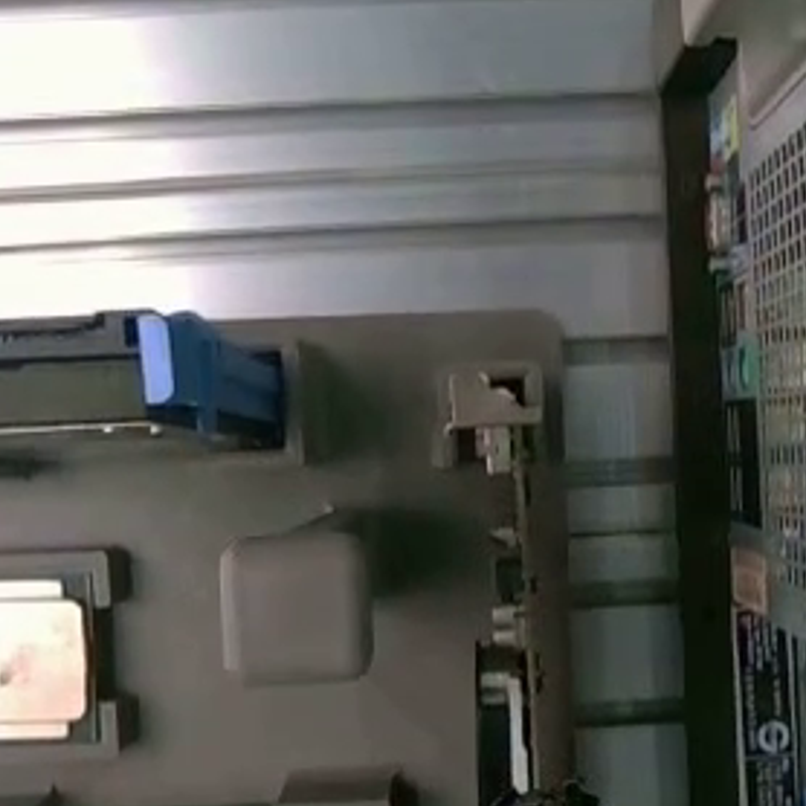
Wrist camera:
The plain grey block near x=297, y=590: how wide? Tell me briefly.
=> Something like 0.029 m.
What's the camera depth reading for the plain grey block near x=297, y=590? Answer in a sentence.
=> The depth is 0.227 m.
